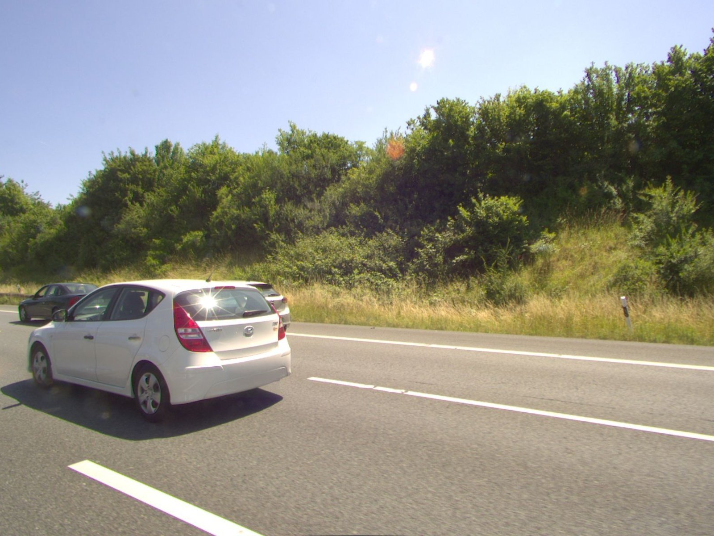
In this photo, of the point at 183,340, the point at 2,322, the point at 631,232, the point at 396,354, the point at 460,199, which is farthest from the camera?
the point at 460,199

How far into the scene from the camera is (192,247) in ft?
103

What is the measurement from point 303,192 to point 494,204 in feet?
45.3

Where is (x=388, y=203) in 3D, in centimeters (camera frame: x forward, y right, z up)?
(2491, 181, 352)

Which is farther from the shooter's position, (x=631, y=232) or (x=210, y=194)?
(x=210, y=194)

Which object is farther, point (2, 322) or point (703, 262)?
point (2, 322)

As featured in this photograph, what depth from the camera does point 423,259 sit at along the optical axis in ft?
63.5

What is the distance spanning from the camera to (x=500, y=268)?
17698mm

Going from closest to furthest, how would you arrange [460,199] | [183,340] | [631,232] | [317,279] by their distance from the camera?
[183,340] → [631,232] → [317,279] → [460,199]

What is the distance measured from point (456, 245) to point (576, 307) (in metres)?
7.97

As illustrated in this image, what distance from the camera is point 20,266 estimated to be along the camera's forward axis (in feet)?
144

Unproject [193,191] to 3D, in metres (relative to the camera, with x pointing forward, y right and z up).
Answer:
(35.40, -13.22, 5.91)

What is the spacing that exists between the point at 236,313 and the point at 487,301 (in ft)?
42.9

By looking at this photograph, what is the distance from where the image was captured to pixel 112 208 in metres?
37.3

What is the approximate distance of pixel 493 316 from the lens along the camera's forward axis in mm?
15243

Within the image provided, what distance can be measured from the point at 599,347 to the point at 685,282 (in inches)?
248

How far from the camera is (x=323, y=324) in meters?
14.7

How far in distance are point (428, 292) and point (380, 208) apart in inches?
310

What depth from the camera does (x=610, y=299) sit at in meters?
13.4

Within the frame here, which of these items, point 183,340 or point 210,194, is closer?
point 183,340

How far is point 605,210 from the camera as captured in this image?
19.2 m

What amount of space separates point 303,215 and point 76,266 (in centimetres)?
2267

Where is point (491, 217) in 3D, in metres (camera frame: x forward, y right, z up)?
(19.19, 5.88, 2.10)
